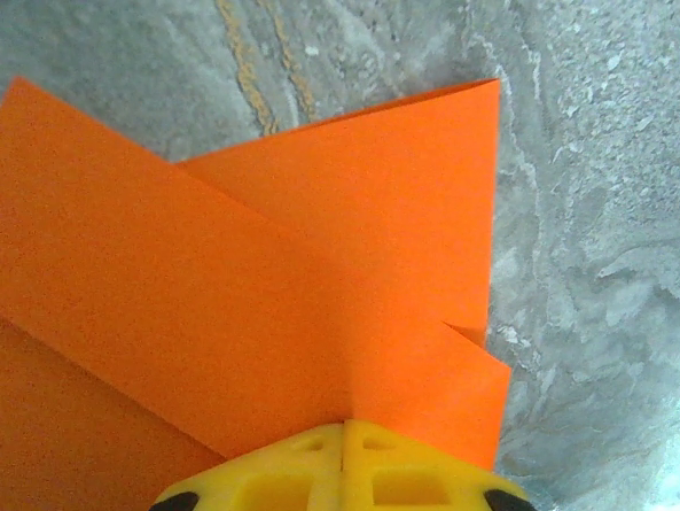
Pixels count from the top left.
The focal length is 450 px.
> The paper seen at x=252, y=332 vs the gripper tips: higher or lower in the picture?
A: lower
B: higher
B
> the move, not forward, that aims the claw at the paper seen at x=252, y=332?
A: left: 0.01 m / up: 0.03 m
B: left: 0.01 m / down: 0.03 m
A
